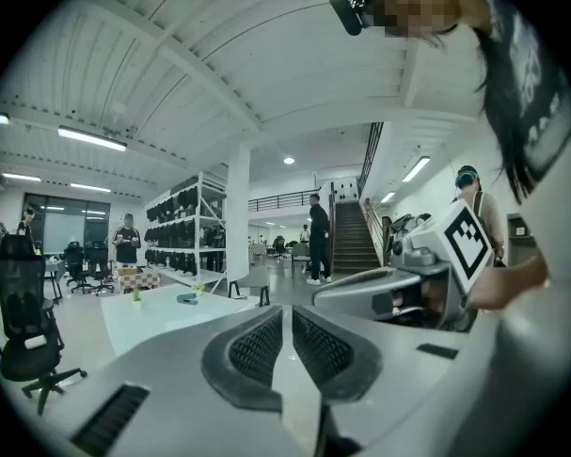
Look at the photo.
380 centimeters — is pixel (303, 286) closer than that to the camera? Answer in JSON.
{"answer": true}
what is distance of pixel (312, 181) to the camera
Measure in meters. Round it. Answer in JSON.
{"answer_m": 7.60}
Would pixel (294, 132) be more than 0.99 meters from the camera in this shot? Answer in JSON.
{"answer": true}
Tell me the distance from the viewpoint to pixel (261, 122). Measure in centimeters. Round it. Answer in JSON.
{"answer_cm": 187}
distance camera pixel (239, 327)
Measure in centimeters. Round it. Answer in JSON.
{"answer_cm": 7}
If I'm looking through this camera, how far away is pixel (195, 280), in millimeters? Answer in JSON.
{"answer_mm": 1584}
